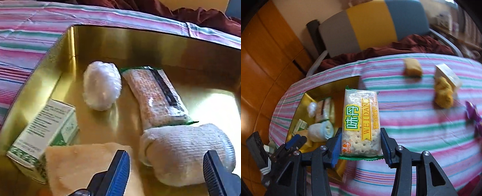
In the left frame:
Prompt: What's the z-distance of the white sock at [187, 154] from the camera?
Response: about 14.3 cm

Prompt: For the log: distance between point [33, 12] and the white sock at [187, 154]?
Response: about 45.1 cm

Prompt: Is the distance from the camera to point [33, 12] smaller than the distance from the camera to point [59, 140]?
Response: no

